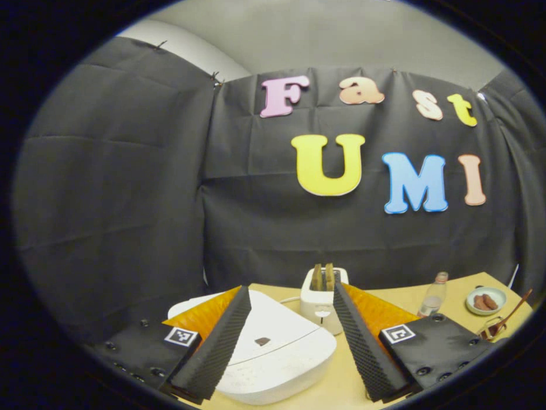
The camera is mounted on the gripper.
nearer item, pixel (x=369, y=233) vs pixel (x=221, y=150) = Pixel (x=369, y=233).
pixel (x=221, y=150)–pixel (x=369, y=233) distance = 97.8cm.
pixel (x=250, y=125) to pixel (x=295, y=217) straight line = 66.8cm.
